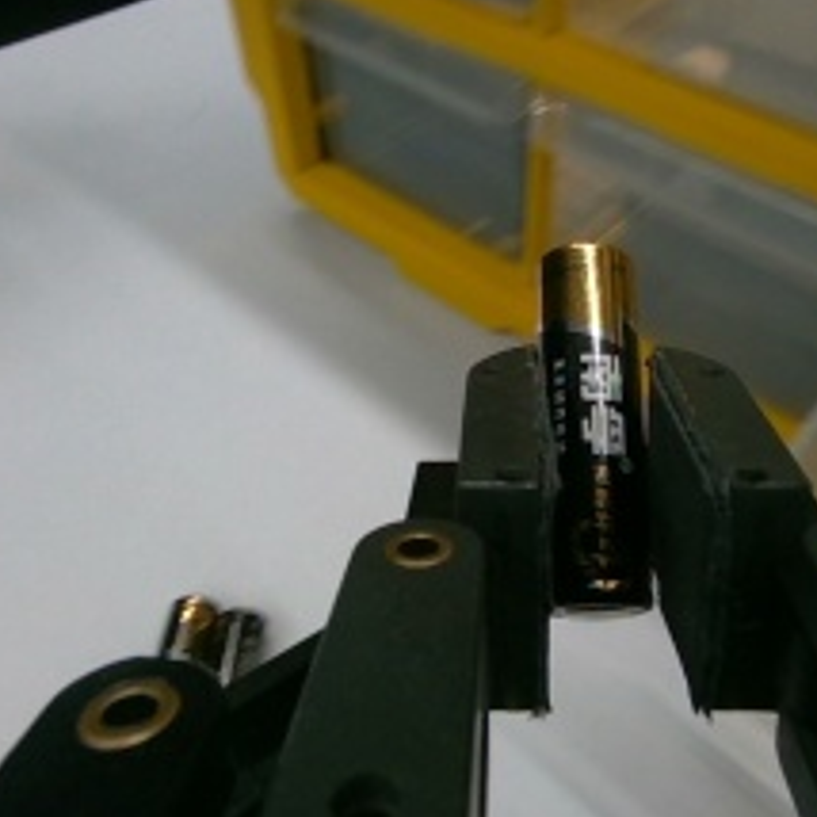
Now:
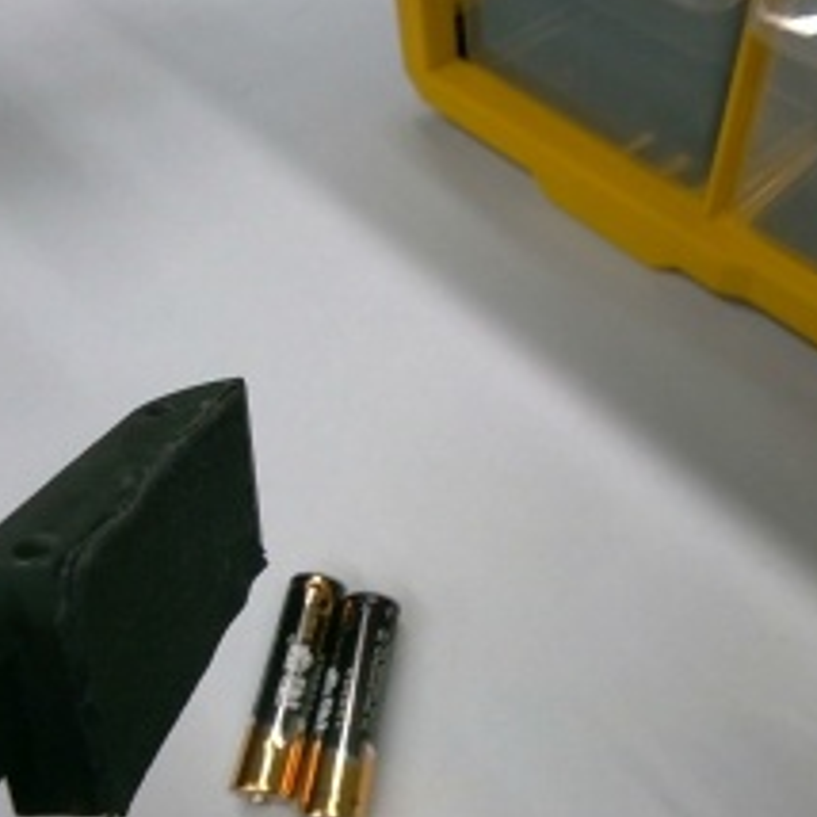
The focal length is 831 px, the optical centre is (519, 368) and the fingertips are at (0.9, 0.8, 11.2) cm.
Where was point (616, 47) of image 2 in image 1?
[446, 151]
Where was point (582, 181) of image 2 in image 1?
[428, 261]
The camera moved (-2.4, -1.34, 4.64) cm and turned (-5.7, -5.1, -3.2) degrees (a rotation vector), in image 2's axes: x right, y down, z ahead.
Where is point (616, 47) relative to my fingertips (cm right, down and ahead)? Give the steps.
Same point in image 1: (446, 151)
Lens distortion: small
With the camera's turn undone = (446, 151) rotated by (5.7, 5.1, 3.2) degrees = (534, 59)
Disparity in x = 534 − 616 = -82 px
Pixels from centre = 534 − 519 = 15 px
Depth = (focal length × move right − pixels from centre × move ahead) ÷ disparity = (831 × (-2.4) − 15 × 4.64) ÷ (-82) = (-1994.4 − 69.6) ÷ (-82) = -2064 ÷ (-82) = 25.2 cm
Right of the camera = (x − centre x) × depth ÷ focal length = (616 − 519) × 25.2 ÷ 831 = 2.9 cm
Down from the camera = (y − centre y) × depth ÷ focal length = (47 − 368) × 25.2 ÷ 831 = -9.7 cm
Offset = (right, down, depth) − fingertips = (2.9, -9.7, 25.2) − (0.9, 0.8, 11.2) = (2.0, -10.5, 14.0) cm
Would closing now pinch that exact spot? no
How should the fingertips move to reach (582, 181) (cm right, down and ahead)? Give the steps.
Same point in image 1: (428, 261)
Lens distortion: small
With the camera's turn undone = (428, 261) rotated by (5.7, 5.1, 3.2) degrees = (510, 173)
Disparity in x = 510 − 582 = -72 px
Pixels from centre = 510 − 519 = -9 px
Depth = (focal length × move right − pixels from centre × move ahead) ÷ disparity = (831 × (-2.4) − (-9) × 4.64) ÷ (-72) = (-1994.4 − (-41.76)) ÷ (-72) = -1952.64 ÷ (-72) = 27.1 cm
Right of the camera = (x − centre x) × depth ÷ focal length = (582 − 519) × 27.1 ÷ 831 = 2.1 cm
Down from the camera = (y − centre y) × depth ÷ focal length = (181 − 368) × 27.1 ÷ 831 = -6.1 cm
Offset = (right, down, depth) − fingertips = (2.1, -6.1, 27.1) − (0.9, 0.8, 11.2) = (1.2, -6.9, 15.9) cm
Would closing now pinch that exact spot? no
